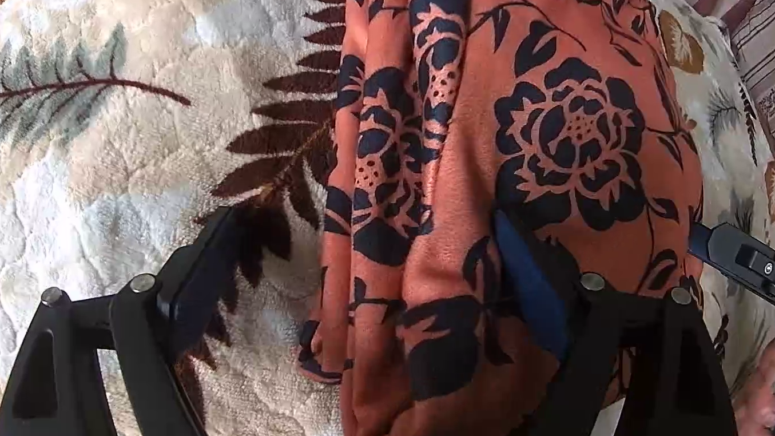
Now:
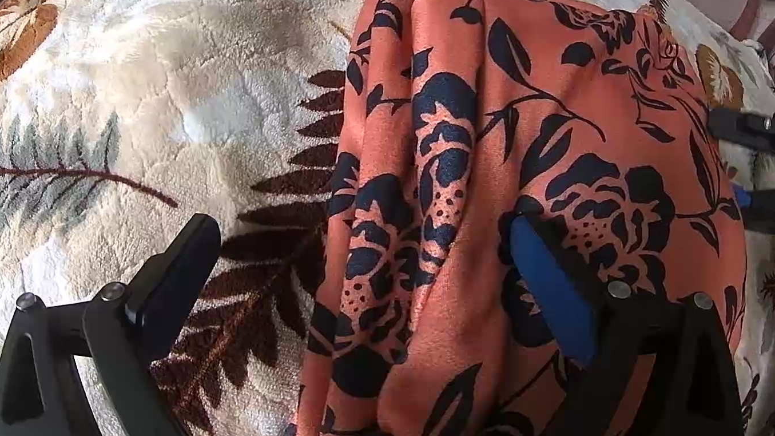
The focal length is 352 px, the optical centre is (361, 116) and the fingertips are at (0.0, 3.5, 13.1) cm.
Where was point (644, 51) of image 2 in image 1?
out of view
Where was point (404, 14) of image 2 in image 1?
out of view
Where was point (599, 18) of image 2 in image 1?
out of view
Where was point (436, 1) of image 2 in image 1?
out of view
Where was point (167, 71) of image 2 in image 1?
out of view
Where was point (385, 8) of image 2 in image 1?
out of view
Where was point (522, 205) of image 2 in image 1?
[521, 92]
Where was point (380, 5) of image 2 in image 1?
out of view
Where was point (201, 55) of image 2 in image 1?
out of view
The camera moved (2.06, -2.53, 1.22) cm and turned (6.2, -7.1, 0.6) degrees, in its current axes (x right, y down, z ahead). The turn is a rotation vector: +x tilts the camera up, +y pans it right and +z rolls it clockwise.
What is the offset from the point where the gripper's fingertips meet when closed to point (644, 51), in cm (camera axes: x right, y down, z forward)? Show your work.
In image 1: out of view, so can't triangulate
Estimated depth ≈ 14.0 cm
Right of the camera ≈ 15.1 cm
Down from the camera ≈ -3.5 cm
Offset = (right, down, depth) - fingertips = (15.1, -3.5, 14.0) - (0.0, 3.5, 13.1) = (15.1, -7.0, 0.9) cm
Between the fingers? no
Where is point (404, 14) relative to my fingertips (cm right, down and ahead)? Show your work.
In image 1: out of view, so can't triangulate
Estimated depth ≈ 14.6 cm
Right of the camera ≈ 1.8 cm
Down from the camera ≈ -4.4 cm
Offset = (right, down, depth) - fingertips = (1.8, -4.4, 14.6) - (0.0, 3.5, 13.1) = (1.8, -7.9, 1.5) cm
Between the fingers? no
